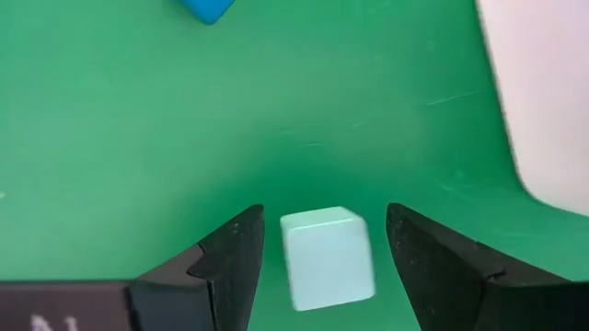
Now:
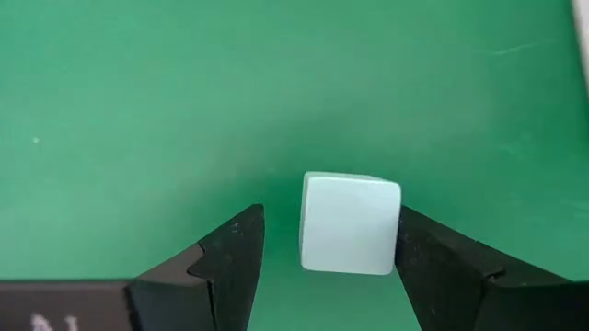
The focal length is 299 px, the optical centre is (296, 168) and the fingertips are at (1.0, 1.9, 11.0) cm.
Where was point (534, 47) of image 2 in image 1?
[460, 99]
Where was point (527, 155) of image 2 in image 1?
[461, 192]
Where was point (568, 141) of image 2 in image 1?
[494, 180]
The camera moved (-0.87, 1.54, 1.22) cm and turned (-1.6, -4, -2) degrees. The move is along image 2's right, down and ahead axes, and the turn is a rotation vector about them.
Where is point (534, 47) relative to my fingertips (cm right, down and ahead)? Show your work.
Match in image 1: (460, 99)
Lens distortion: small
Corrected for the turn = (460, 99) rotated by (1.6, 4, 2) degrees = (492, 93)
Shift in y = 93 - 47 = 46 px
Pixels from centre = 93 - 168 = -75 px
Depth = (focal length · move down - pixels from centre · move ahead) / shift = (299 · 1.54 - (-75) · 1.22) / 46 = (460.46 - (-91.5)) / 46 = 551.96 / 46 = 12.0 cm
Right of the camera ≈ 9.7 cm
Down from the camera ≈ -4.9 cm
Offset = (right, down, depth) - fingertips = (9.7, -4.9, 12.0) - (1.0, 1.9, 11.0) = (8.7, -6.8, 1.0) cm
Between the fingers? no
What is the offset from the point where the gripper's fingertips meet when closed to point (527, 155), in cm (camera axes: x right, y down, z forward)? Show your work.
Match in image 1: (461, 192)
Lens distortion: small
Corrected for the turn = (461, 192) rotated by (1.6, 4, 2) degrees = (488, 191)
Shift in x = 488 - 527 = -39 px
Pixels from centre = 488 - 296 = 192 px
Depth = (focal length · move right - pixels from centre · move ahead) / shift = (299 · (-0.87) - 192 · 1.22) / (-39) = (-260.13 - 234.24) / (-39) = -494.37 / (-39) = 12.7 cm
Right of the camera = (x - centre x) · depth / focal length = (527 - 296) · 12.7 / 299 = 9.8 cm
Down from the camera = (y - centre y) · depth / focal length = (155 - 168) · 12.7 / 299 = -0.6 cm
Offset = (right, down, depth) - fingertips = (9.8, -0.6, 12.7) - (1.0, 1.9, 11.0) = (8.8, -2.5, 1.7) cm
Between the fingers? no
